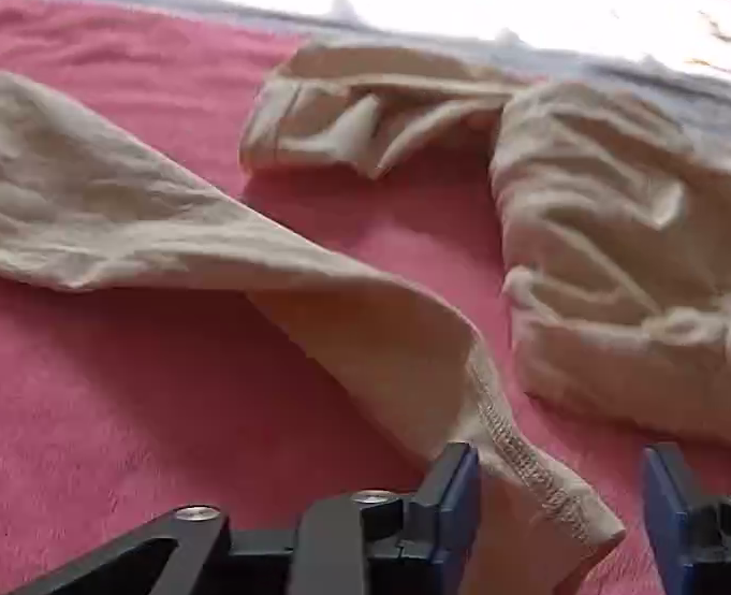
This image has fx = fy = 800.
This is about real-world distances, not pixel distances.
The estimated distance from the spot at pixel column 628, row 360 to the spot at pixel column 442, row 173 is 14.3 centimetres.
Relative to the spot at pixel column 553, row 233, the spot at pixel column 442, row 173 is further back by 7.6 centimetres.
Of the spot at pixel column 628, row 360 and the spot at pixel column 497, row 119, the shallower in depth is the spot at pixel column 628, row 360.
Measured from the camera, the spot at pixel column 230, row 590 is 9.2 centimetres away.
Measured from the camera, the spot at pixel column 411, row 126 is 36.2 centimetres away.
